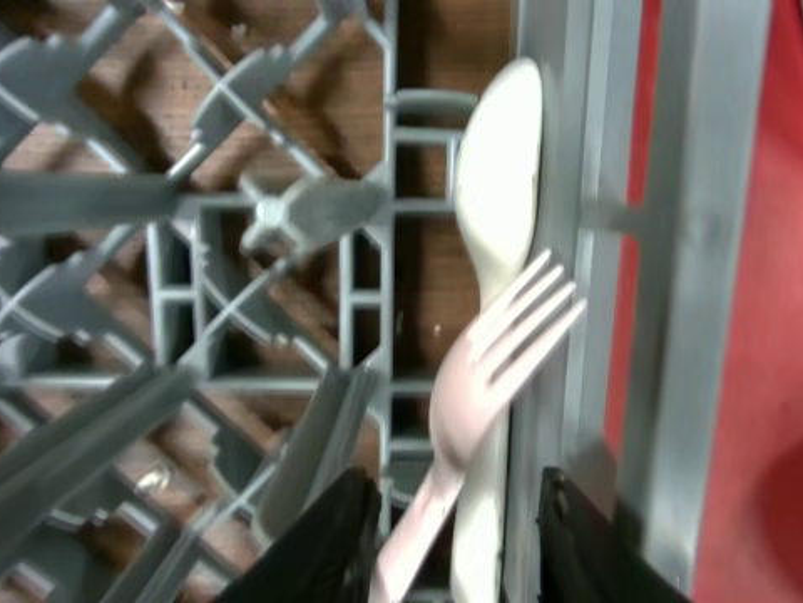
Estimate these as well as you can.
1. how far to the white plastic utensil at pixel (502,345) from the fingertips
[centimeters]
3.1 centimeters
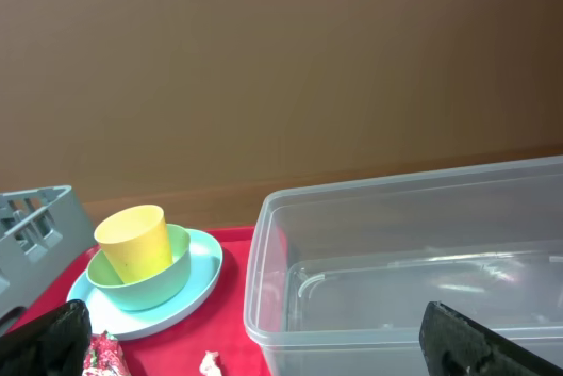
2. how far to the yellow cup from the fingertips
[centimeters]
28.7 centimeters
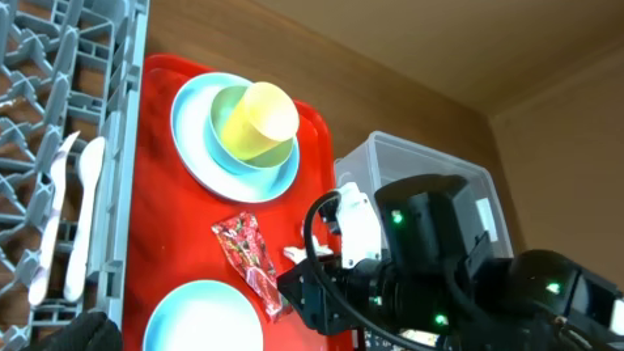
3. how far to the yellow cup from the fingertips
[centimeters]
40.8 centimeters
